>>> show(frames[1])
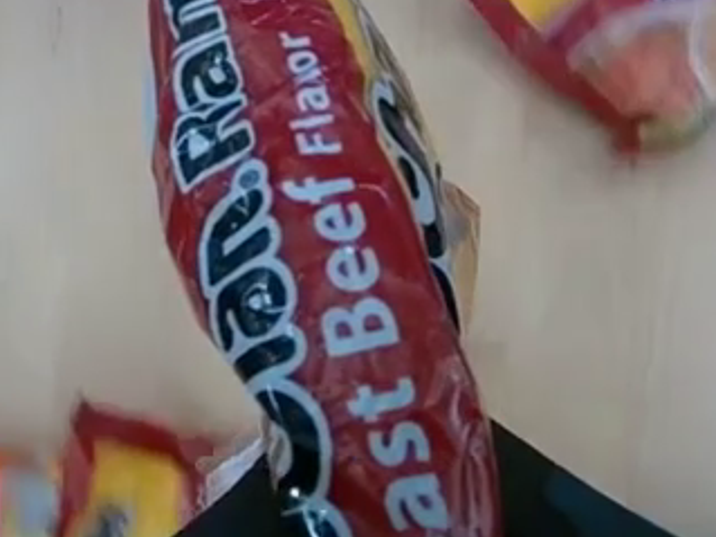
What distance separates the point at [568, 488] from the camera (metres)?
about 0.071 m
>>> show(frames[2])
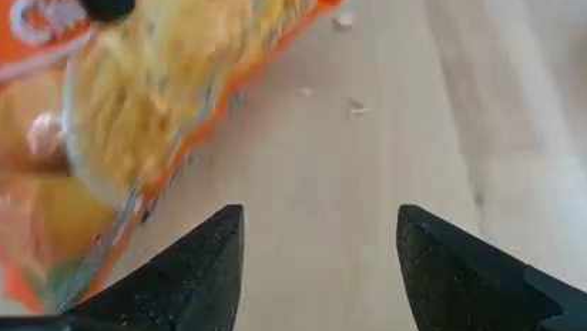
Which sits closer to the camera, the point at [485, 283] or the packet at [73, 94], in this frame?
the point at [485, 283]
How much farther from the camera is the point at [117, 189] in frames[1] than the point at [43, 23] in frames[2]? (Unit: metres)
0.211 m
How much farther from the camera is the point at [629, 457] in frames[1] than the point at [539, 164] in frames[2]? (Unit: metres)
0.112 m
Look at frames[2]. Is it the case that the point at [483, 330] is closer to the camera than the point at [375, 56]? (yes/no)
yes
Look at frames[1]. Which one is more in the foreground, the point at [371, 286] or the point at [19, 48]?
the point at [371, 286]
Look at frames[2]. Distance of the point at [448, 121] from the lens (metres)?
about 0.191 m
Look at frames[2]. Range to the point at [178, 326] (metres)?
about 0.060 m
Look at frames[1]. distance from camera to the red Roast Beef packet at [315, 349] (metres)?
about 0.065 m
